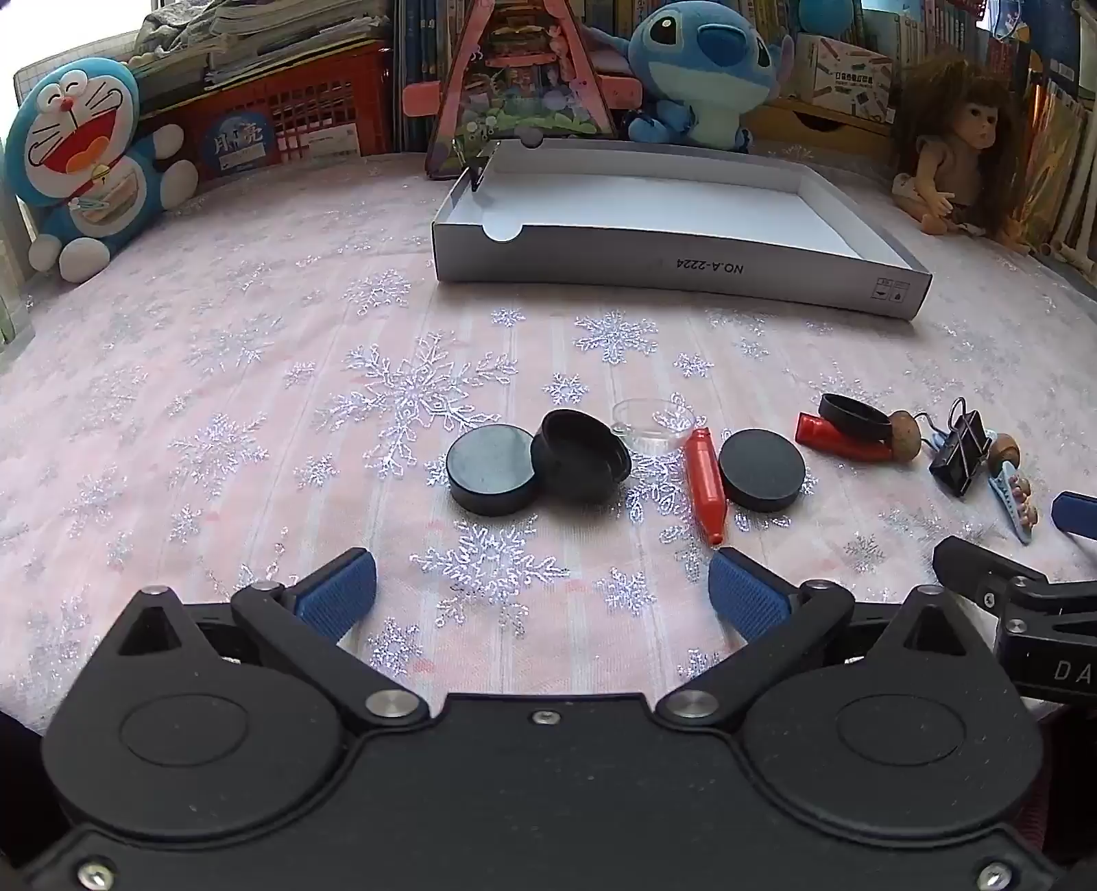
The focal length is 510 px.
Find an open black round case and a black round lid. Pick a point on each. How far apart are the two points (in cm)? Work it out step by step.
Open black round case: pixel (580, 456), depth: about 16.9 cm
Black round lid: pixel (491, 477), depth: about 16.9 cm
Gap across the image: about 3.0 cm
Depth gap = 16.9 - 16.9 = 0.0 cm
Straight-line distance = sqrt(gap across the image^2 + depth gap^2) = sqrt(3.0^2 + 0.0^2) = 3.0 cm
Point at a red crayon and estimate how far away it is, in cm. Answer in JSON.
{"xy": [706, 484], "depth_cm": 16.8}
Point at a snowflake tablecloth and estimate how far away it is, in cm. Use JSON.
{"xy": [240, 384], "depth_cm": 21.8}
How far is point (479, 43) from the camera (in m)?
0.358
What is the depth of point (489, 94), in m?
0.399
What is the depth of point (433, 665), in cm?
13.2
